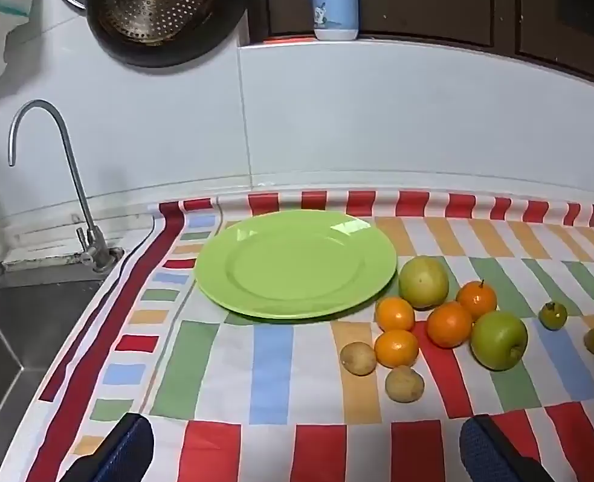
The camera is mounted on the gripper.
<question>Are the camera and the empty green plate located at x=295, y=264 separated by more than 20 cm?</question>
<answer>yes</answer>
<question>Are the camera and the back wall located at x=170, y=118 separated by more than 100 cm?</question>
<answer>no</answer>
<question>Are the camera and the green apple located at x=498, y=340 separated by more than 50 cm?</question>
<answer>no</answer>
<question>Are the camera and the yellow-green pear located at x=423, y=282 separated by more than 80 cm?</question>
<answer>no</answer>
